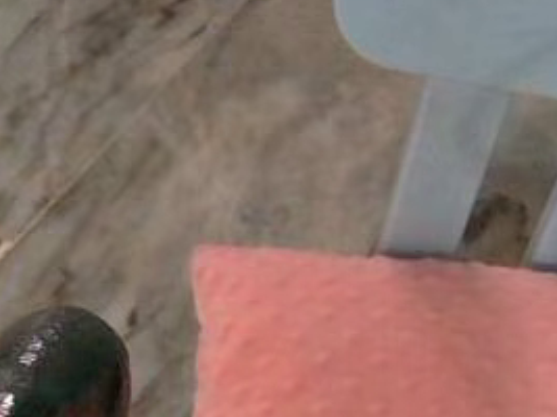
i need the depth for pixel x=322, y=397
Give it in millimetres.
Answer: 411 millimetres.
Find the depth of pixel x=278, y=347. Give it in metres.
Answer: 0.431 metres.
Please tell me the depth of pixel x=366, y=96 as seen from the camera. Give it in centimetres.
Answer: 100.6 centimetres.
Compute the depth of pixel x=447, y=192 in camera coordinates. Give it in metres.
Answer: 0.468 metres.
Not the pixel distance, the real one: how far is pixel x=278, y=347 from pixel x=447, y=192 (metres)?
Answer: 0.129 metres.
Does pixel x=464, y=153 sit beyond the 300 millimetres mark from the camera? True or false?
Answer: True.
